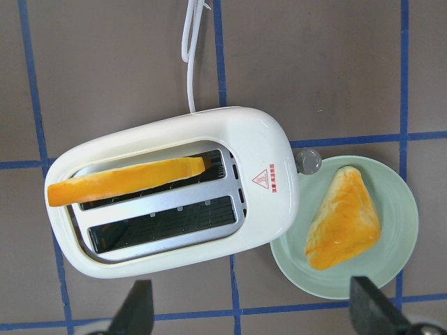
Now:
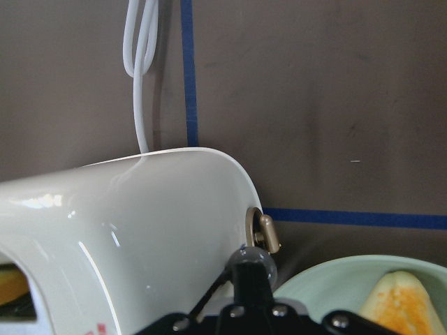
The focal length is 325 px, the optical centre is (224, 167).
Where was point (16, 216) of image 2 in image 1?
[224, 122]
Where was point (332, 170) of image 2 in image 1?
[308, 116]
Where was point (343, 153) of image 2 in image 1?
[314, 107]
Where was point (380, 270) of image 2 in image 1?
[336, 167]
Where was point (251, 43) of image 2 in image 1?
[260, 43]
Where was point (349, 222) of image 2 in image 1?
[318, 145]
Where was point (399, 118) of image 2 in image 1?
[340, 87]
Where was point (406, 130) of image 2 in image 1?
[344, 92]
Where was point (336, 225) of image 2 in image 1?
[311, 148]
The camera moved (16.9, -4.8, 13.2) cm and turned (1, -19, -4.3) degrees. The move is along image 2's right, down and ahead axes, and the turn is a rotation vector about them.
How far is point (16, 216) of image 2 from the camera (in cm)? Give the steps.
Same point in image 1: (224, 122)
Lens distortion: small
Without the rotation = (224, 122) rotated by (-1, 19, 4.3) degrees = (339, 130)
Shift in x = 339 − 16 = 323 px
Pixels from centre = 339 − 224 = 115 px
Depth = (focal length × move right − pixels from centre × move ahead) ÷ shift = (325 × 16.9 − 115 × 13.2) ÷ 323 = (5492.5 − 1518) ÷ 323 = 3974.5 ÷ 323 = 12.3 cm
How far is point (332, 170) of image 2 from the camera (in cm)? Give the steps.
Same point in image 1: (308, 116)
Lens distortion: small
Without the rotation = (308, 116) rotated by (-1, 19, 4.3) degrees = (443, 126)
Shift in x = 443 − 332 = 111 px
Pixels from centre = 443 − 224 = 219 px
Depth = (focal length × move right − pixels from centre × move ahead) ÷ shift = (325 × 16.9 − 219 × 13.2) ÷ 111 = (5492.5 − 2890.8) ÷ 111 = 2601.7 ÷ 111 = 23.4 cm
